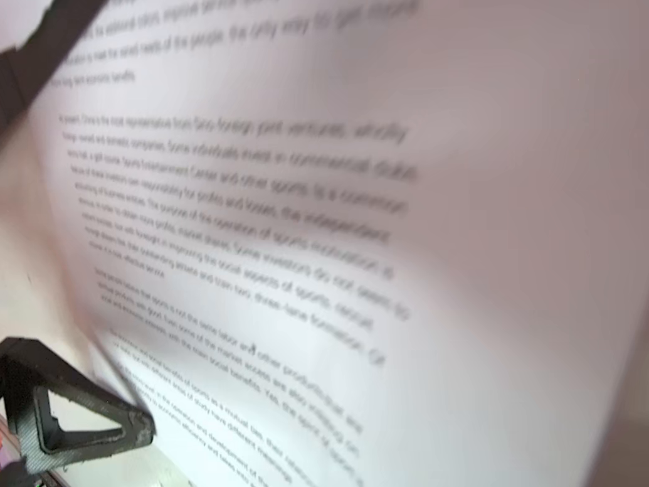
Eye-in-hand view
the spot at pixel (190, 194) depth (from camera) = 11.8 cm
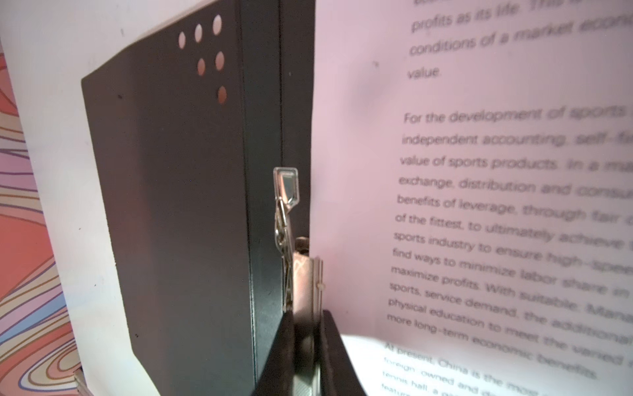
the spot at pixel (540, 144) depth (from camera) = 6.2 cm
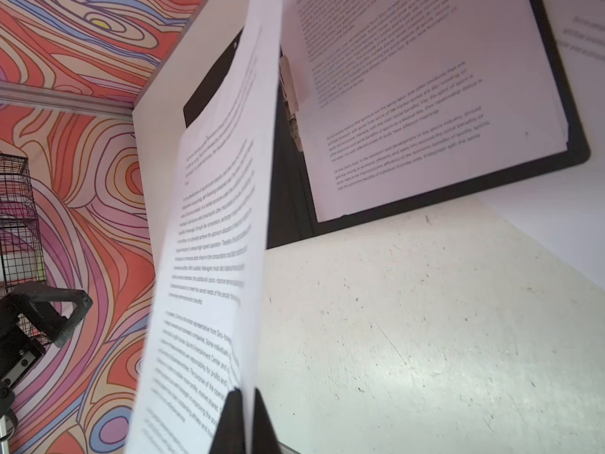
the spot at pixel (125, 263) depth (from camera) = 74.4 cm
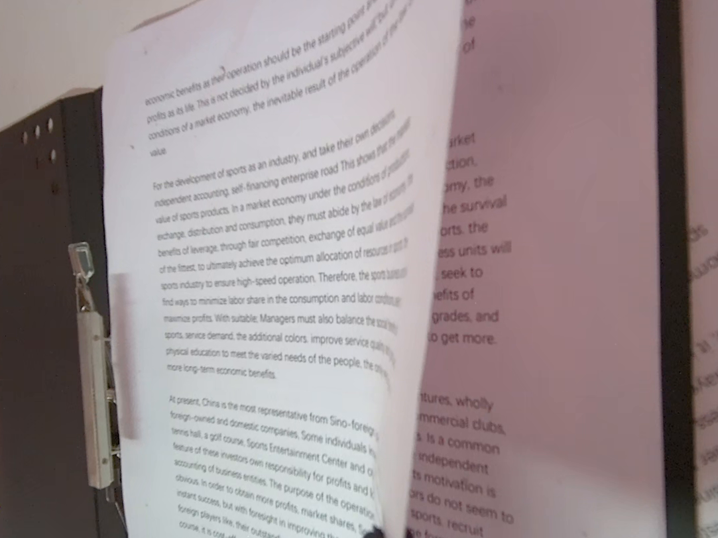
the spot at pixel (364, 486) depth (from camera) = 14.2 cm
